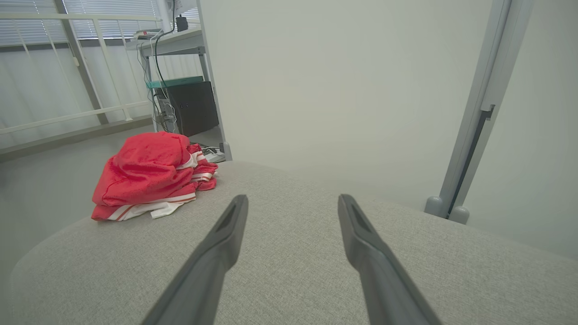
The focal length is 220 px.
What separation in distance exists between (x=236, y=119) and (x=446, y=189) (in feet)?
2.90

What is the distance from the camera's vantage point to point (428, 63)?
0.52 metres

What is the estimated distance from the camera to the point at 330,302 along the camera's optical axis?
0.23 metres

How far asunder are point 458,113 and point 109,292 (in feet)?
2.44

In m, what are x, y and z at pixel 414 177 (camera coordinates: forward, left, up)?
(0.654, -0.371, 0.012)

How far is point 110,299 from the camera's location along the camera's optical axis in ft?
0.84

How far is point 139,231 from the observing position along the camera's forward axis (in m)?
0.36

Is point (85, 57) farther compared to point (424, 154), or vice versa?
point (85, 57)

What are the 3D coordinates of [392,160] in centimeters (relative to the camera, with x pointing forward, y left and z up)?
(67.5, -31.6, 6.3)

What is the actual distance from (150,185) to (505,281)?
1.641 feet

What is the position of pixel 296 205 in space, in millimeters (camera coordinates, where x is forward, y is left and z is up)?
(400, -14, -44)

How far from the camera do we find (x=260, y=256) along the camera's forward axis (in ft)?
0.95

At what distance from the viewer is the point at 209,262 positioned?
0.07m

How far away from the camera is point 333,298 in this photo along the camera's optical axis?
0.766 ft

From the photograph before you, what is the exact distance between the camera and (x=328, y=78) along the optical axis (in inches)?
27.54

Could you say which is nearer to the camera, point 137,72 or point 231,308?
point 231,308

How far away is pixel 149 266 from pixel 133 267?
21 mm

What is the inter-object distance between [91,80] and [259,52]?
264.0cm

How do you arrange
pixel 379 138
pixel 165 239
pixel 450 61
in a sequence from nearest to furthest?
pixel 165 239, pixel 450 61, pixel 379 138

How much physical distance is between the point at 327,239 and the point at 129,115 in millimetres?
3309

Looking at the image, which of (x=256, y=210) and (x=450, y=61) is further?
(x=450, y=61)

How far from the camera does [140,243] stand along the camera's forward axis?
1.096 feet

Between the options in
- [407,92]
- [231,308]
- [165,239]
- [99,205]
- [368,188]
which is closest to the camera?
[231,308]
